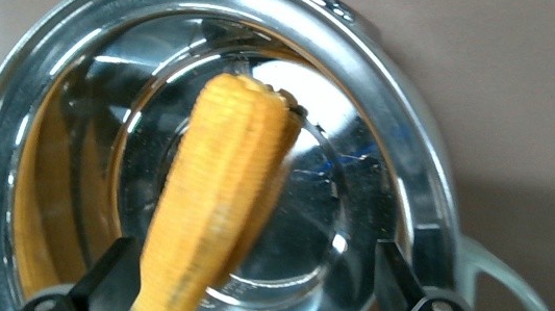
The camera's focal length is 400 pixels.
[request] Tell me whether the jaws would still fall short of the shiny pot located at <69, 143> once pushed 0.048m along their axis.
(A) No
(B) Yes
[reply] B
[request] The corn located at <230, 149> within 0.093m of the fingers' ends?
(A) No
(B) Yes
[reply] B
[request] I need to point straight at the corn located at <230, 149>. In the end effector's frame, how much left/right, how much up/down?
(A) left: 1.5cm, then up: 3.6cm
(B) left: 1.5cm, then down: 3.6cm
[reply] A
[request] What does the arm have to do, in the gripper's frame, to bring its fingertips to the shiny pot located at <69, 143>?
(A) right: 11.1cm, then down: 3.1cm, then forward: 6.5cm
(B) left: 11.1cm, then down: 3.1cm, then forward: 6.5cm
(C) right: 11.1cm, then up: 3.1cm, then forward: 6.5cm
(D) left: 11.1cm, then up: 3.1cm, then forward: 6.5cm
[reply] D
